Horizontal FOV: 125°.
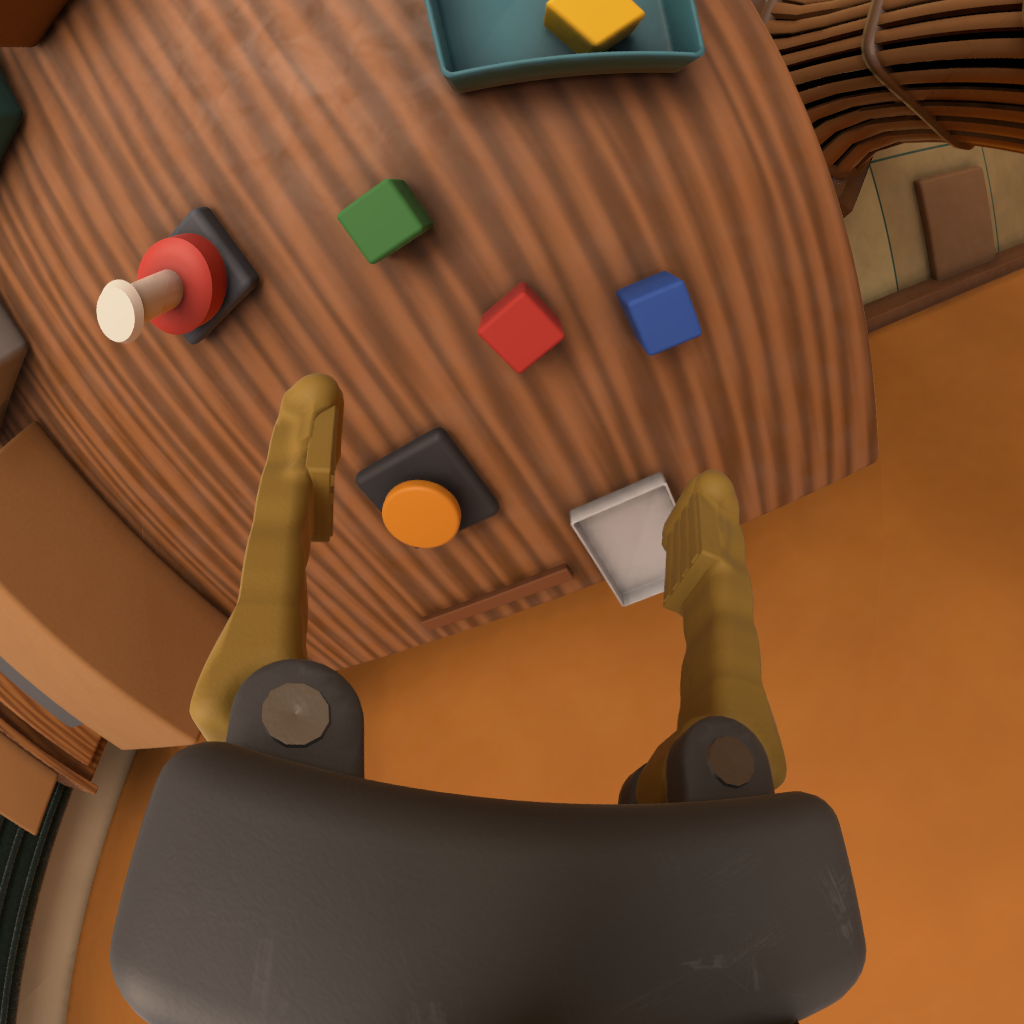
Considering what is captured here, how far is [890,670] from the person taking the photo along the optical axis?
0.475 meters

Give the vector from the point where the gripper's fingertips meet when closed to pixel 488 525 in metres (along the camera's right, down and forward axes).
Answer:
(-0.028, 0.030, 0.390)

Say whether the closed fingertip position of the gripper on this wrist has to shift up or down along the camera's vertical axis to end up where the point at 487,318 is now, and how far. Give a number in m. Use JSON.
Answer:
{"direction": "up", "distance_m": 0.136}

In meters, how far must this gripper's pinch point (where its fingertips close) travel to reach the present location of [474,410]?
0.315

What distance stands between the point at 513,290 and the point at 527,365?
0.065 metres

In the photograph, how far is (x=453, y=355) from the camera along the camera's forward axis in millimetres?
403

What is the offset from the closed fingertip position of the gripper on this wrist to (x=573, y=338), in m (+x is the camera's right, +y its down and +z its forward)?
(0.052, -0.137, 0.256)

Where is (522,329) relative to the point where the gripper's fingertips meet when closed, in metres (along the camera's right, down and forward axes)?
(0.006, -0.123, 0.204)

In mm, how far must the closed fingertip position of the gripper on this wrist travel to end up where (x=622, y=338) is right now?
305

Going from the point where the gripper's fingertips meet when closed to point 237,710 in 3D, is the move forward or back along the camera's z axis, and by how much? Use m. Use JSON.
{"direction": "back", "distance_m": 0.086}

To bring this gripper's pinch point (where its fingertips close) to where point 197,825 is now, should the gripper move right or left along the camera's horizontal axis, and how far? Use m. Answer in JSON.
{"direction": "left", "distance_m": 0.030}

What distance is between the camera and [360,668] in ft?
3.586

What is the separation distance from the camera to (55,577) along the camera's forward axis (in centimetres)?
39.6

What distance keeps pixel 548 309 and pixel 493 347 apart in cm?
6.0

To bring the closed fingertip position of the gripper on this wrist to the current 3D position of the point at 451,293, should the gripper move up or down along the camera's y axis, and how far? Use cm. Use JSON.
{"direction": "up", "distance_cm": 16.9}

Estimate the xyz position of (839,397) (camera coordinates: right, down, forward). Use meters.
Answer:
(0.351, -0.123, 0.410)

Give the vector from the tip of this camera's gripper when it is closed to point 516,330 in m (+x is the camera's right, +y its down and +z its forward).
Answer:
(0.002, -0.123, 0.204)

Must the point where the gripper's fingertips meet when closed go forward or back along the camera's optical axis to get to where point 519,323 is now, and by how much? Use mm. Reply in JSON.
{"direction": "forward", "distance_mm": 201}

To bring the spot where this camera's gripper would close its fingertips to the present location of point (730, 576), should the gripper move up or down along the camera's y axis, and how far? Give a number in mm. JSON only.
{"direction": "down", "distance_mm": 30}

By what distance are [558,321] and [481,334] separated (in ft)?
0.222
